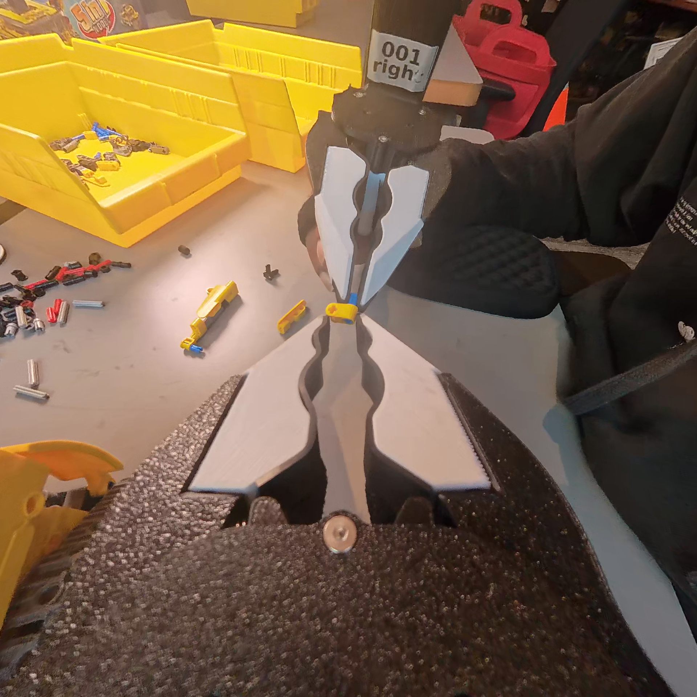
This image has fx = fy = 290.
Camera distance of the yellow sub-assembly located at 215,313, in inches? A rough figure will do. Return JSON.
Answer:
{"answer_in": 10}
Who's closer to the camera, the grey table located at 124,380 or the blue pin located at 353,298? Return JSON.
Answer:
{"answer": "blue pin"}
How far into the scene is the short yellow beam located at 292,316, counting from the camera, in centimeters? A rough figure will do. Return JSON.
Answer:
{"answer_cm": 25}
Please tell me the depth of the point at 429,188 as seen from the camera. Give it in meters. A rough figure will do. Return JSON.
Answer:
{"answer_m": 0.17}
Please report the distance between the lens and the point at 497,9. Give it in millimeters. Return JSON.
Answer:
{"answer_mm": 975}
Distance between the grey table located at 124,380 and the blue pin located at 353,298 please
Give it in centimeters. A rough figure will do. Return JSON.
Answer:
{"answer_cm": 18}
